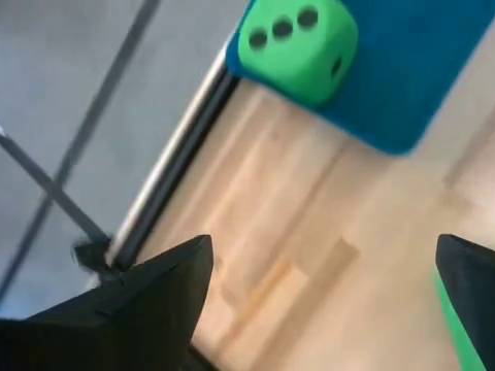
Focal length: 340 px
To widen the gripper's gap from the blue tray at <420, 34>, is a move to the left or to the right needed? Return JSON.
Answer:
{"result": "left"}
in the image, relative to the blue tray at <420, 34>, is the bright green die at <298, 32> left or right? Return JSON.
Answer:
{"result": "left"}
